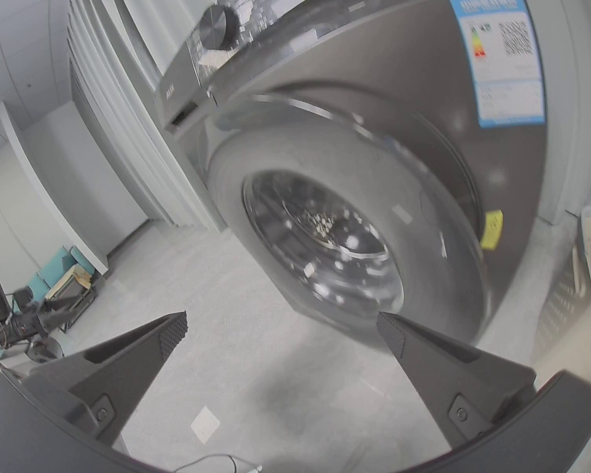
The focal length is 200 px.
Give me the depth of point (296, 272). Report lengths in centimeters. 52.6
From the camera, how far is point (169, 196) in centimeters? 165.4
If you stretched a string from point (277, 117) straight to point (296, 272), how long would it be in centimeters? 38.1
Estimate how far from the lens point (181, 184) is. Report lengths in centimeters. 134.2
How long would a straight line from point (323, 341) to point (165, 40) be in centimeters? 158.8
